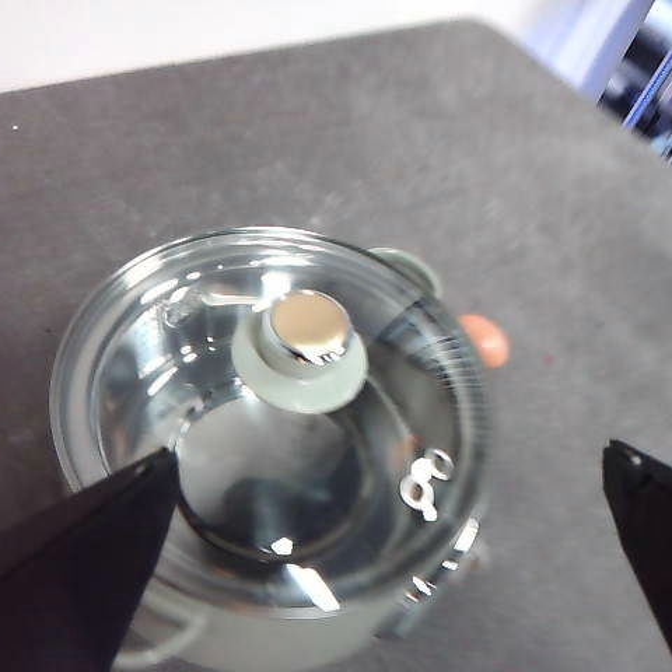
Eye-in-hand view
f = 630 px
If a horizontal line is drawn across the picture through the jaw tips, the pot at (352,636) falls below it.
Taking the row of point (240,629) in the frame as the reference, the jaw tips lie above it.
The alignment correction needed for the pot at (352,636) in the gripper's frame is 0.02 meters to the left and 0.17 meters down.
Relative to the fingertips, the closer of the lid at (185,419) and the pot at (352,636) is the pot.
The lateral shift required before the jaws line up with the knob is 0.04 meters to the left.
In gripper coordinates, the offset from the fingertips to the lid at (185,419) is 0.14 meters to the left, 0.14 meters down and 0.28 meters forward.
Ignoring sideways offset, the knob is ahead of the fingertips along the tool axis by 0.17 meters.
